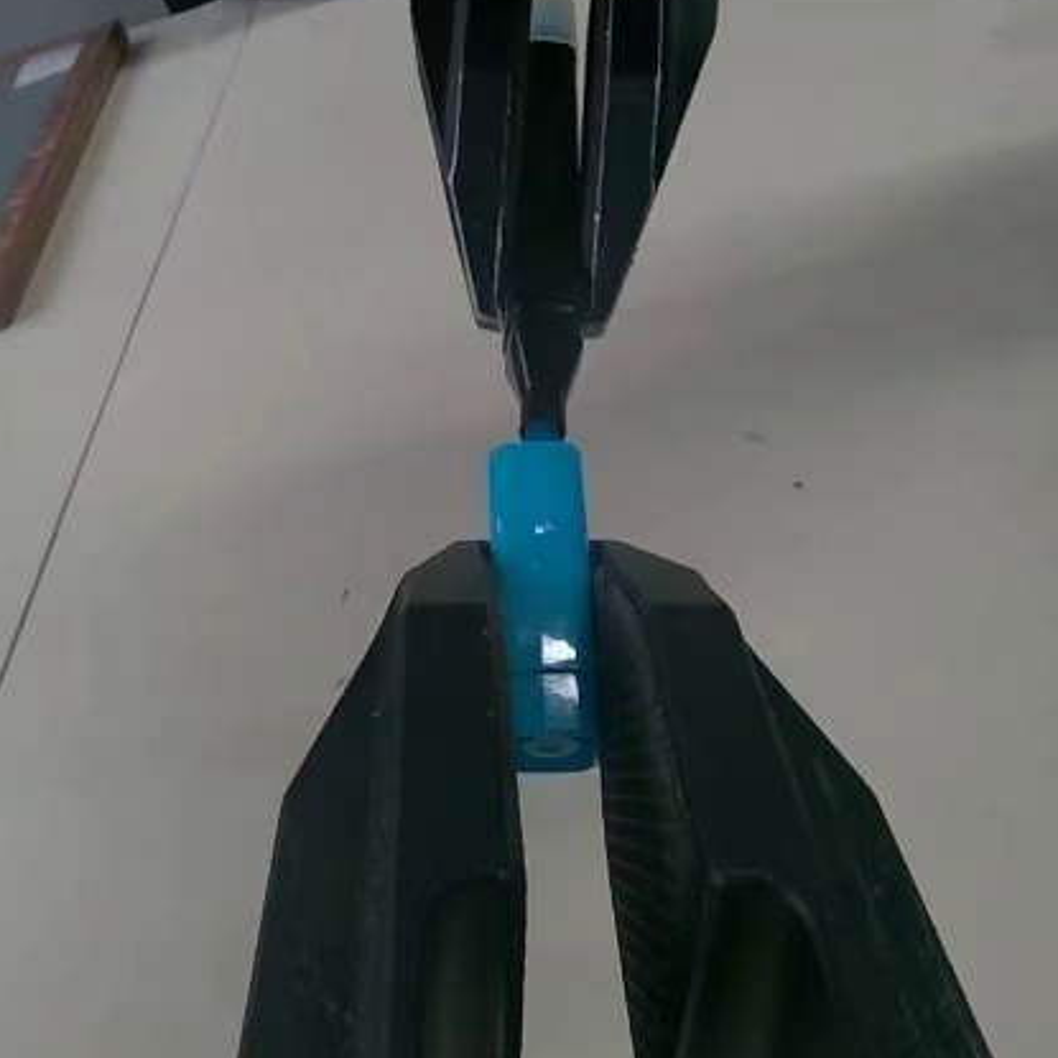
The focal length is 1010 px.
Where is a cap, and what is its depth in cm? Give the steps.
Position in the image: (541, 572)
Edges: (532, 438), (555, 771)
Apparent span = √((555 - 532)² + (771 - 438)²) = 334 px
True span ≈ 3.3 cm
Depth = focal length · true span / apparent span = 1010 · 3.3 / 334 = 10.0 cm
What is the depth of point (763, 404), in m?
0.254
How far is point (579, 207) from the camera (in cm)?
12.1
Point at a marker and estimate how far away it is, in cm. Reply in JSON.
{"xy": [541, 350], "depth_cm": 11.3}
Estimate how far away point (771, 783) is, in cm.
6.6
